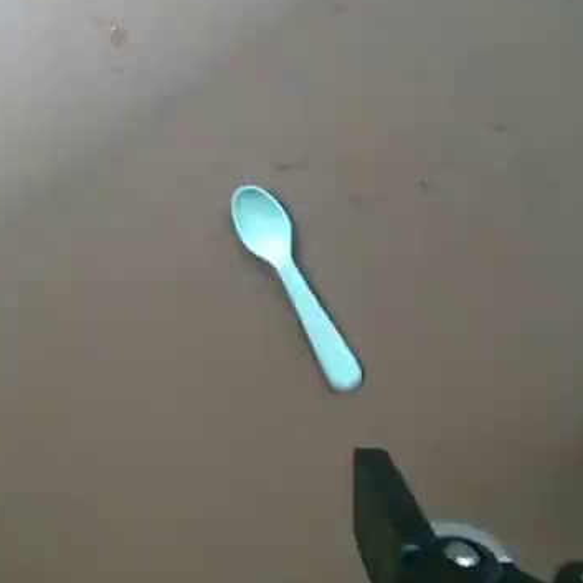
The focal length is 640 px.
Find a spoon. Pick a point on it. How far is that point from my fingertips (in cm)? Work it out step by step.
Where the fingertips would meet: at (170, 454), depth ≈ 15.6 cm
Spoon: at (260, 218), depth ≈ 42.1 cm
Ahead = object depth − fingertip depth = 42.1 − 15.6 = 26.5 cm
Right of the fingertips ≈ 4.4 cm
Down from the fingertips ≈ -6.2 cm
Total distance = √(ahead² + right² + down²) = √(26.5² + 4.4² + (-6.2)²) = 27.6 cm
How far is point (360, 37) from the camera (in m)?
0.392
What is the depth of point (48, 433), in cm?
47.5
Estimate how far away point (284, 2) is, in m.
0.390
